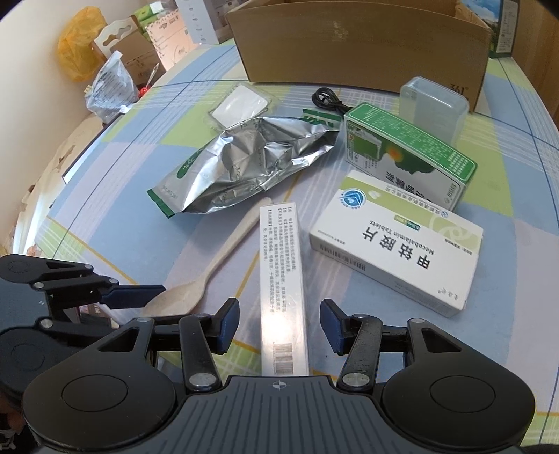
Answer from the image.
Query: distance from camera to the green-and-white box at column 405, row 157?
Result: The camera is 17.6 centimetres from the green-and-white box at column 405, row 157.
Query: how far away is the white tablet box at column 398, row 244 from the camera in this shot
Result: 16.6 centimetres.
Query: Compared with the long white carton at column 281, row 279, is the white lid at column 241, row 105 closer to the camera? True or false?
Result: false
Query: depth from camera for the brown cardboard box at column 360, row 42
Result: About 23.6 centimetres.
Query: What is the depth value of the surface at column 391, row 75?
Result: 26.2 centimetres from the camera.
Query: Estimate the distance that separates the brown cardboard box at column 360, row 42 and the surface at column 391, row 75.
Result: Straight line: 5.9 centimetres.
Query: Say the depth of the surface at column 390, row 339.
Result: 8.6 centimetres, roughly.
